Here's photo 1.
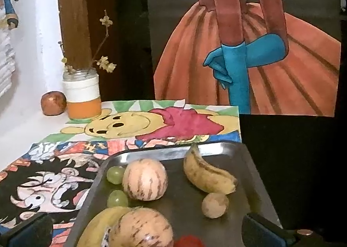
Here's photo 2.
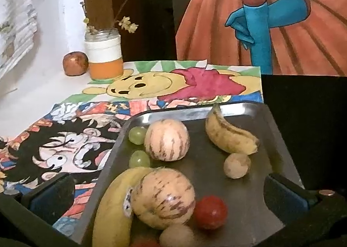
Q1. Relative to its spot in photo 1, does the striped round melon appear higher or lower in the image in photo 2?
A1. higher

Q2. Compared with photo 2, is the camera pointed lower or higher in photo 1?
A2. higher

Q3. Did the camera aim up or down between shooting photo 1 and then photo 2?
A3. down

